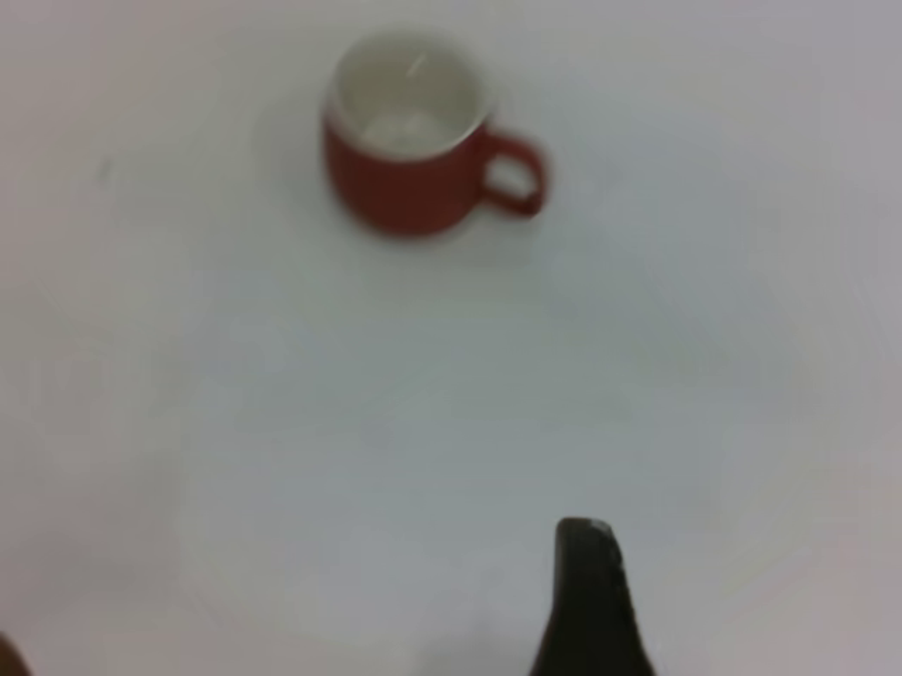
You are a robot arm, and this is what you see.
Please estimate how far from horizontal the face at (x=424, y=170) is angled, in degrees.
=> 87 degrees
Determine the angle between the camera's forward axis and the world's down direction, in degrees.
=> 21 degrees
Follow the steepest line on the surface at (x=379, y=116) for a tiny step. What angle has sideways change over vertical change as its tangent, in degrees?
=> 11 degrees
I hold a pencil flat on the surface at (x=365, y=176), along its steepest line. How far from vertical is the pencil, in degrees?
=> 1 degree
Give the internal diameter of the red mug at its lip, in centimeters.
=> 7.5 cm
